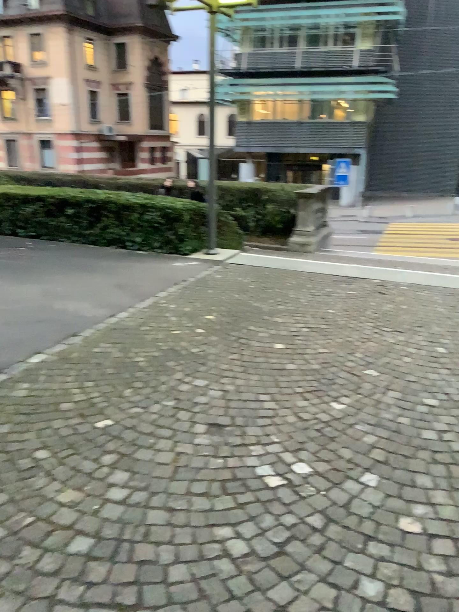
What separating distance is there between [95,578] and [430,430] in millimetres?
1976

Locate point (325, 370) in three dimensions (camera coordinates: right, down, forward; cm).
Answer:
(70, 51, 366)

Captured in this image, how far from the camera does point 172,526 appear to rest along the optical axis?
82.6 inches

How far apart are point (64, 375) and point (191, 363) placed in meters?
0.88

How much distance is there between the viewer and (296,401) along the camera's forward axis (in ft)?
10.5

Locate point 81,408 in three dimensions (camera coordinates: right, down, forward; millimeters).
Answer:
(-872, 649, 3008)

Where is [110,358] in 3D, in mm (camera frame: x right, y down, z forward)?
(-872, 436, 3734)

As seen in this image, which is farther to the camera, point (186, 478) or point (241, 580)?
point (186, 478)

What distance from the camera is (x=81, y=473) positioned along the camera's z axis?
94.9 inches

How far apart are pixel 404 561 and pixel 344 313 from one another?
10.2 feet

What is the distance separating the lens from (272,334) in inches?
170

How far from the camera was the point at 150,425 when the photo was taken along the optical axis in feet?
9.36

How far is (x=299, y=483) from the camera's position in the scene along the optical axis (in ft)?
7.87

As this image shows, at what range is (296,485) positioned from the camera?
7.81 ft

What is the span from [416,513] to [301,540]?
21.9 inches

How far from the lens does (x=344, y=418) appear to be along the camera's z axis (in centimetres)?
300

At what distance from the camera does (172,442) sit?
2.70m

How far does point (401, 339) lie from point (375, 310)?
2.44 ft

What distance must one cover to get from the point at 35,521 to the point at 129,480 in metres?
0.43
